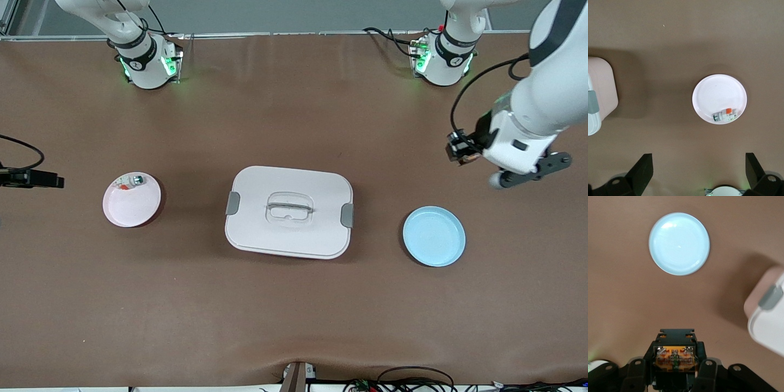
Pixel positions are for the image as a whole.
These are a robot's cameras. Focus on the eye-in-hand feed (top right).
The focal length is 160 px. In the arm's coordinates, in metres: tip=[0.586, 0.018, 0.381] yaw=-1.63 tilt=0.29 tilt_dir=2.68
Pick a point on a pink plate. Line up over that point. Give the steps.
Pink plate: pixel (712, 91)
Going straight down, the gripper lands at: (718, 74)
Offset right in the picture ≈ -0.019 m
Offset up in the picture ≈ -0.063 m
Picture right, in the arm's axes = (cos(yaw), sin(yaw)) = (cos(-1.63), sin(-1.63)) = (-0.059, -0.998)
Picture up, in the arm's axes = (-sin(yaw), cos(yaw)) = (0.998, -0.059)
Move = offset right * picture right + offset up * picture up = -0.019 * (-0.059, -0.998) + (-0.063) * (0.998, -0.059) = (-0.062, 0.023) m
Target = tip + move = (0.586, 0.018) + (-0.062, 0.023) = (0.524, 0.041) m
Distance to move = sqrt((-0.062)^2 + 0.023^2) = 0.066 m
Lined up already (within 0.02 m)? 0.066 >= 0.02, so no
